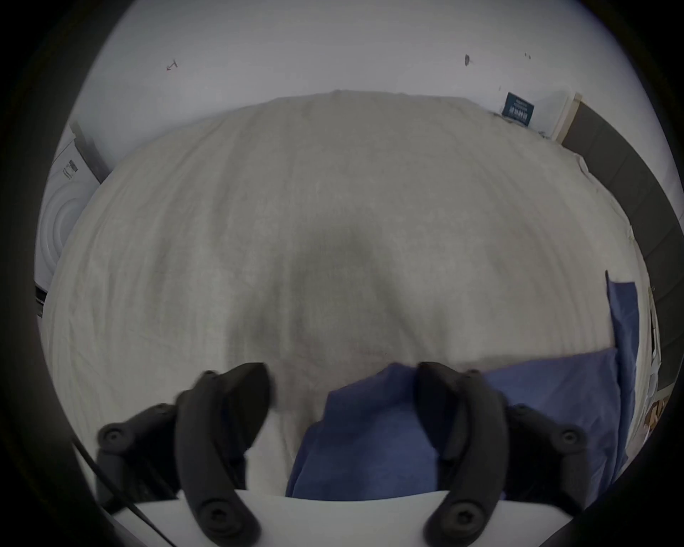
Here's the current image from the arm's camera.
What is the depth value of the spot at pixel column 445, row 118, in inches? Format: JSON
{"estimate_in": 12.6}
what depth is the spot at pixel column 367, row 352 at
Give it in inches. Format: JSON
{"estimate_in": 4.9}
Can you tell me whether the spot at pixel column 374, row 109 or the spot at pixel column 436, row 203 is closer to the camera? Format: JSON
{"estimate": "spot at pixel column 436, row 203"}
Quick one: depth of the spot at pixel column 231, row 168, in inches? Format: JSON
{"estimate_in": 8.8}
Need depth of the spot at pixel column 320, row 382 from the camera. Give it in inches. Format: JSON
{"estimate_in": 4.6}
At what distance from the camera does the spot at pixel column 467, row 334 appear, in inches? Format: JSON
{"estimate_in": 5.0}
